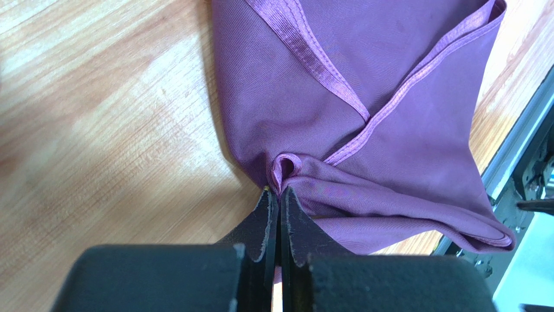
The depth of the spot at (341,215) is 6.8 inches.
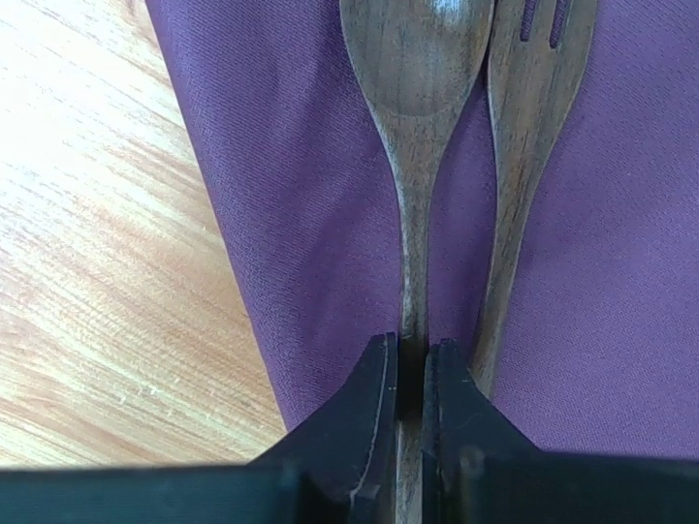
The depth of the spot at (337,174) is 5.8 inches.
